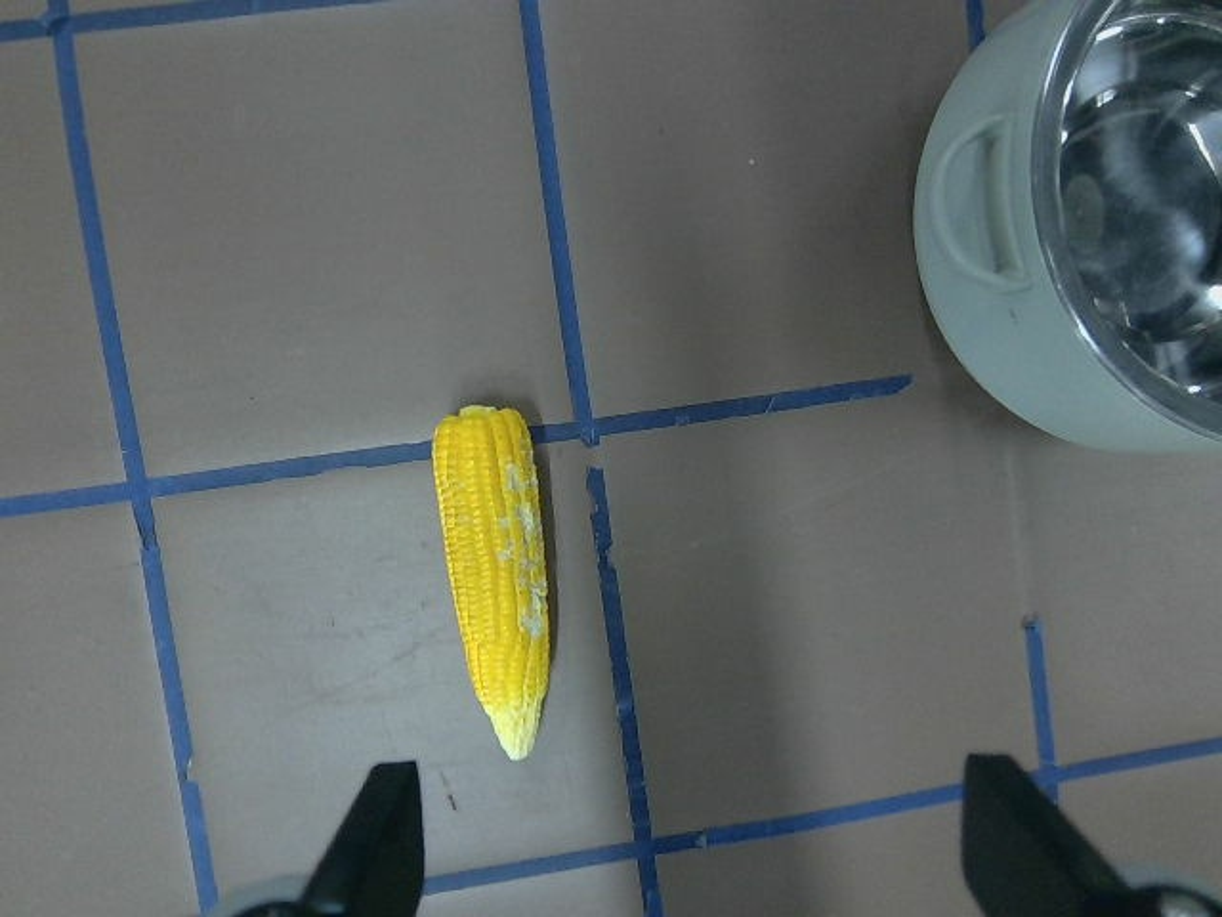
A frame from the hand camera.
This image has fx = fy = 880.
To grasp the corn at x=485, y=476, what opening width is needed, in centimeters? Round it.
5
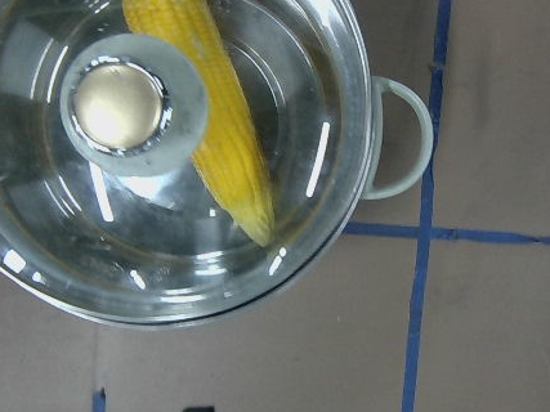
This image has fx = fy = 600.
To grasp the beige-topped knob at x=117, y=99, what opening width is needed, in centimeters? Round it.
4
